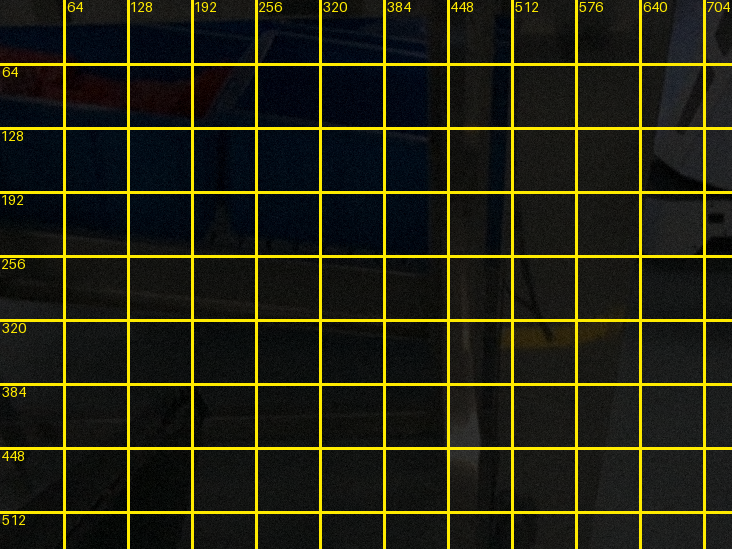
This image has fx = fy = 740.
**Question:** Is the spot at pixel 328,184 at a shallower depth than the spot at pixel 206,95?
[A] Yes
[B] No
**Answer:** [A] Yes

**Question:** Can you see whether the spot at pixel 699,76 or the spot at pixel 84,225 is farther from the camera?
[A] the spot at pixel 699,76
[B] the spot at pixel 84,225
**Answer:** [A] the spot at pixel 699,76

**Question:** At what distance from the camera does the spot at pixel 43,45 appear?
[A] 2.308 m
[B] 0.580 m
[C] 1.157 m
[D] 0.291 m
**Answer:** [C] 1.157 m

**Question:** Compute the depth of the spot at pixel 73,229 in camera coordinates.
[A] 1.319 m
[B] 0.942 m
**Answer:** [B] 0.942 m

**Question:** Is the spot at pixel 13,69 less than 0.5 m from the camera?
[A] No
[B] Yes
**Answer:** [A] No

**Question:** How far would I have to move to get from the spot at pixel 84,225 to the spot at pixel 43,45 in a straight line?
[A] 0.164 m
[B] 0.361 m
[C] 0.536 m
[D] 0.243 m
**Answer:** [B] 0.361 m

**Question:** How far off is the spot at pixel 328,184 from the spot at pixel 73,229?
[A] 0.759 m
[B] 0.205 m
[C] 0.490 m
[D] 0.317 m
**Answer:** [D] 0.317 m

